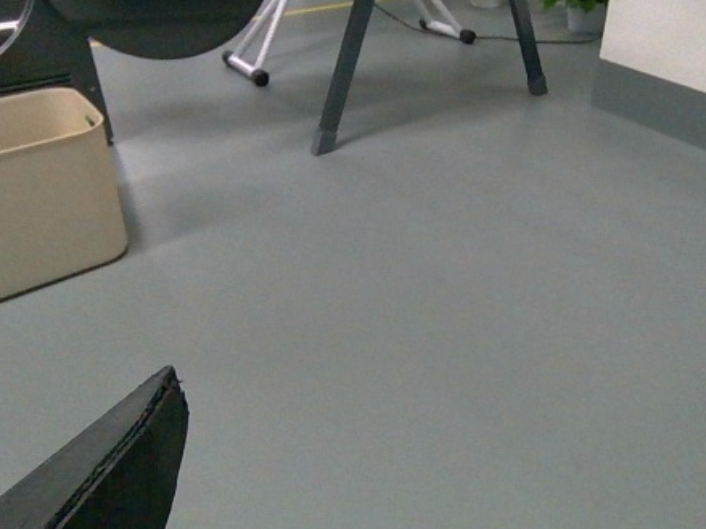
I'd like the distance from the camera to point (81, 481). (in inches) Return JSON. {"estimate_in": 3.0}
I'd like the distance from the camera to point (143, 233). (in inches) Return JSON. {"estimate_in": 44.9}
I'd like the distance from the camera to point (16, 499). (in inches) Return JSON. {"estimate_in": 2.9}
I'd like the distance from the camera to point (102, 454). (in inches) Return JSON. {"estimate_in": 3.2}
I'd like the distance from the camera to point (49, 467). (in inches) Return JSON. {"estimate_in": 3.1}
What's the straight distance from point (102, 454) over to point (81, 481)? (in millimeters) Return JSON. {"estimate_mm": 5}
